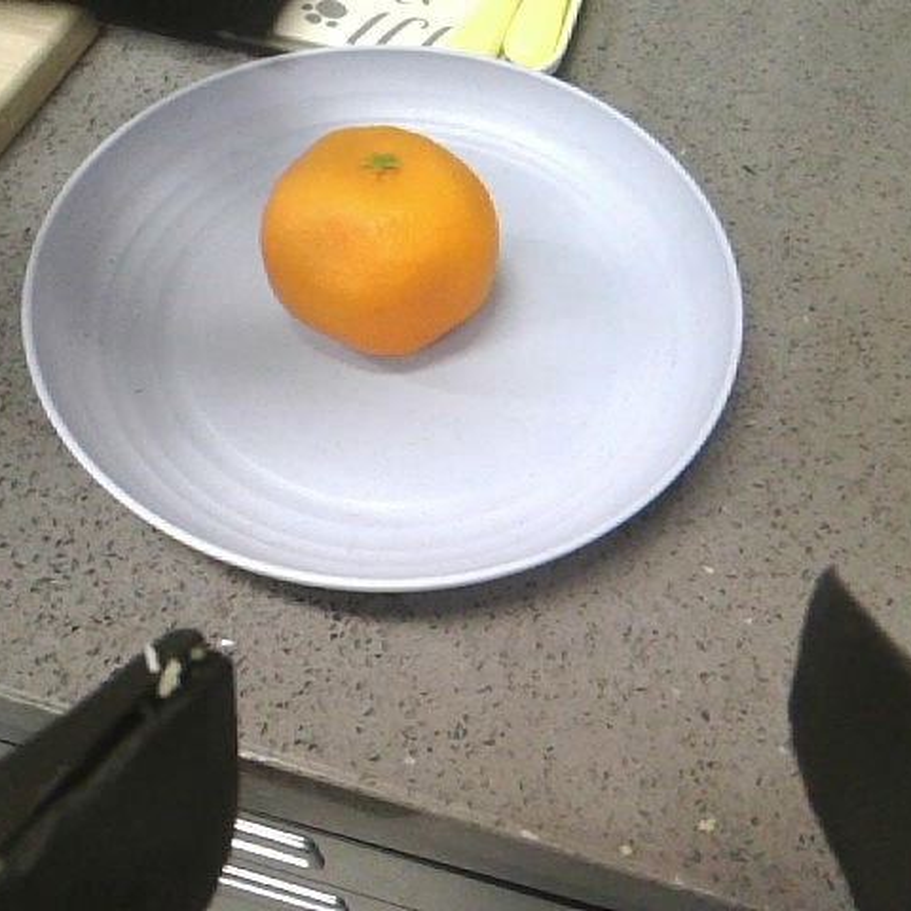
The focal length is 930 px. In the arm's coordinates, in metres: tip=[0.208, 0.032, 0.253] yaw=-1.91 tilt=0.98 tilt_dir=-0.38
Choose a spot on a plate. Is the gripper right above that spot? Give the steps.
Plate: pixel (308, 460)
Going straight down, the gripper lands at: (479, 897)
Gap right in the image ≈ -0.054 m
Gap up in the image ≈ 0.123 m
Image right, in the arm's axes = (cos(yaw), sin(yaw)) = (cos(-1.91), sin(-1.91)) = (-0.333, -0.943)
Image up, in the arm's axes = (-sin(yaw), cos(yaw)) = (0.943, -0.333)
Move = gap right × image right + gap up × image up = -0.054 × (-0.333, -0.943) + 0.123 × (0.943, -0.333) = (0.134, 0.010) m
Goal = tip + move = (0.208, 0.032) + (0.134, 0.010) = (0.342, 0.042) m
Length of the move = √(0.134² + 0.010²) = 0.134 m
Lined up (within 0.02 m)? 0.134 ≥ 0.02, so no
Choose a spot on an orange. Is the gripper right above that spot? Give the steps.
Orange: pixel (378, 236)
Going straight down, the gripper lands at: (479, 897)
Gap right in the image ≈ -0.031 m
Gap up in the image ≈ 0.165 m
Image right, in the arm's axes = (cos(yaw), sin(yaw)) = (cos(-1.91), sin(-1.91)) = (-0.333, -0.943)
Image up, in the arm's axes = (-sin(yaw), cos(yaw)) = (0.943, -0.333)
Move = gap right × image right + gap up × image up = -0.031 × (-0.333, -0.943) + 0.165 × (0.943, -0.333) = (0.166, -0.026) m
Goal = tip + move = (0.208, 0.032) + (0.166, -0.026) = (0.374, 0.006) m
Length of the move = √(0.166² + (-0.026)²) = 0.168 m
Lined up (within 0.02 m)? 0.168 ≥ 0.02, so no
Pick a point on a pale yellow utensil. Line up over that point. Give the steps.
Pale yellow utensil: pixel (481, 33)
Going straight down, the gripper lands at: (479, 897)
Gap right in the image ≈ 0.001 m
Gap up in the image ≈ 0.339 m
Image right, in the arm's axes = (cos(yaw), sin(yaw)) = (cos(-1.91), sin(-1.91)) = (-0.333, -0.943)
Image up, in the arm's axes = (-sin(yaw), cos(yaw)) = (0.943, -0.333)
Move = gap right × image right + gap up × image up = 0.001 × (-0.333, -0.943) + 0.339 × (0.943, -0.333) = (0.319, -0.114) m
Goal = tip + move = (0.208, 0.032) + (0.319, -0.114) = (0.527, -0.082) m
Length of the move = √(0.319² + (-0.114)²) = 0.339 m
Lined up already (within 0.02 m)? 0.339 ≥ 0.02, so no
